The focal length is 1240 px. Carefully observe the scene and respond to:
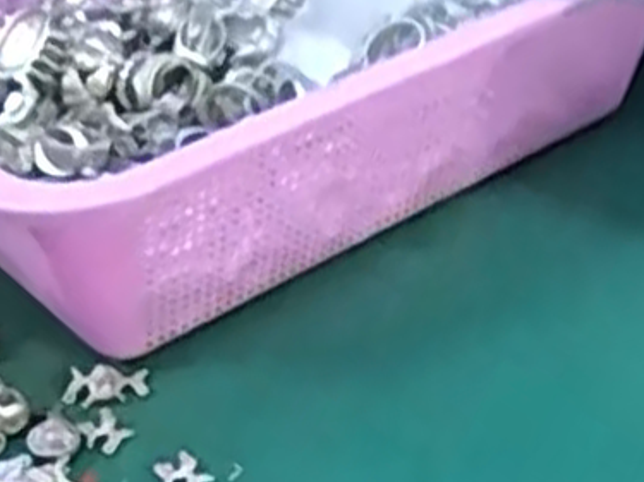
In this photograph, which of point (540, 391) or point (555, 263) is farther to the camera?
point (555, 263)

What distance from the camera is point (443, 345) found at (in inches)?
14.88

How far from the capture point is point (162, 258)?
0.351m

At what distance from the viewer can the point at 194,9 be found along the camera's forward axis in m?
0.499

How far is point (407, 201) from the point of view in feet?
1.408

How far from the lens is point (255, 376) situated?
376mm

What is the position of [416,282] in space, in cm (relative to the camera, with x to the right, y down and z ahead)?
(3.1, 1.4, 40.7)

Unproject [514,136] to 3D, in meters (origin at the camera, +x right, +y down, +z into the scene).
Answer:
(0.070, -0.038, 0.450)

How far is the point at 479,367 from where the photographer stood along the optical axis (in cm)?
36.9

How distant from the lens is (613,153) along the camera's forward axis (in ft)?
1.539

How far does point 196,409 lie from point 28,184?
8.5cm

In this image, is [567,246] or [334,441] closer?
[334,441]

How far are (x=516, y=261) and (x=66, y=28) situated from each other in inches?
7.63

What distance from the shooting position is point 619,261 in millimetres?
411

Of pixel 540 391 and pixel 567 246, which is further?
pixel 567 246

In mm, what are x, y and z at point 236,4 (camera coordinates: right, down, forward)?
(-34, -95, 494)

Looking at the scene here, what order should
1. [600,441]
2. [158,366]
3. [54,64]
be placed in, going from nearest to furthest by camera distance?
[600,441]
[158,366]
[54,64]

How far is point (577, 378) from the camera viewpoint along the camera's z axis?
1.197ft

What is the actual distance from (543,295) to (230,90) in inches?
5.55

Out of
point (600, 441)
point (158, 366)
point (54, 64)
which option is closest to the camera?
point (600, 441)

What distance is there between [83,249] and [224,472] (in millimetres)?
73

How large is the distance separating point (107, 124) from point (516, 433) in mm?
196
